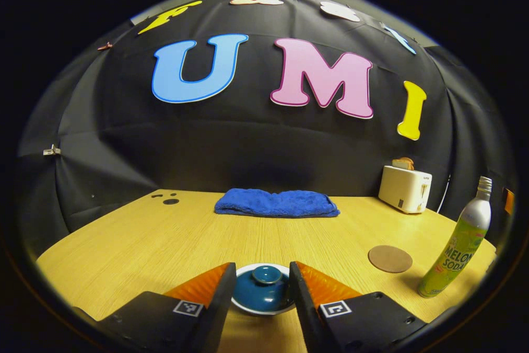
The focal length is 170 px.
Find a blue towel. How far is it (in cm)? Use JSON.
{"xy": [295, 204], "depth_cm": 46.3}
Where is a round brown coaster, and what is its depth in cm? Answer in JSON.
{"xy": [388, 257], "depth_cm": 21.1}
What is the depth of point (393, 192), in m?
0.470
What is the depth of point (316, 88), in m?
0.401
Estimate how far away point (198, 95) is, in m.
0.402
